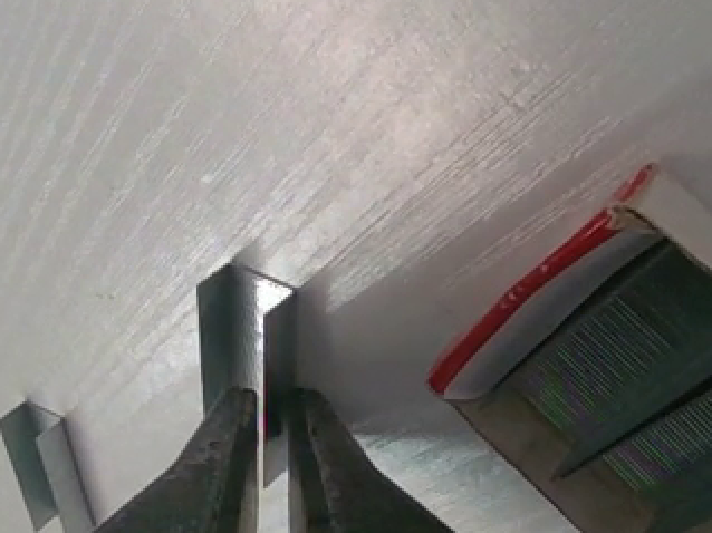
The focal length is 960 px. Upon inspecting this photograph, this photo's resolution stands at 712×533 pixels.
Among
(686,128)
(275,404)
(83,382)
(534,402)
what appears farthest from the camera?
(83,382)

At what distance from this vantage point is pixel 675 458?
0.109 m

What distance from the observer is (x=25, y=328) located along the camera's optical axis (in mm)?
189

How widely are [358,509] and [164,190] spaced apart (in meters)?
0.069

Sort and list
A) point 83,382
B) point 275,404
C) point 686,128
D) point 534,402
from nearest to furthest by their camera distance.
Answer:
point 686,128 < point 534,402 < point 275,404 < point 83,382

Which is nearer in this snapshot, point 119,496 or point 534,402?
point 534,402

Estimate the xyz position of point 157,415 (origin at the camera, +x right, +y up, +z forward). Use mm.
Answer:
(-38, -28, 178)

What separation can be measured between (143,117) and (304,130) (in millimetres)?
29

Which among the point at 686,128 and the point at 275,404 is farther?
the point at 275,404

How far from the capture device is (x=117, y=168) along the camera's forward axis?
14.9 centimetres

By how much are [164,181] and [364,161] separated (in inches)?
1.49

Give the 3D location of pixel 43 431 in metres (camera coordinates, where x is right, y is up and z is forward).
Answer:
(-0.069, -0.036, 0.204)

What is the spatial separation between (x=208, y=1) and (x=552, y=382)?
0.065 m

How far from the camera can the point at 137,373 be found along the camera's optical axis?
175mm

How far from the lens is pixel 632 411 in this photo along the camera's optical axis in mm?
109

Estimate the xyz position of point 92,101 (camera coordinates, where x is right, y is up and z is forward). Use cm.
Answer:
(-4.1, 2.5, 14.5)

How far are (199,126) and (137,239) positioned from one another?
2.9cm

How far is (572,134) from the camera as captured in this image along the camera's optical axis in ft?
0.345

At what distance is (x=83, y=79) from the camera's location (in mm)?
144

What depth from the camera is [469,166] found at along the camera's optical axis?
0.114 meters

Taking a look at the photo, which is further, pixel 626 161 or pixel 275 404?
pixel 275 404

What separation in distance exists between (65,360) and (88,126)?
0.188 ft

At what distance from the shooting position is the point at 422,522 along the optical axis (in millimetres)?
92
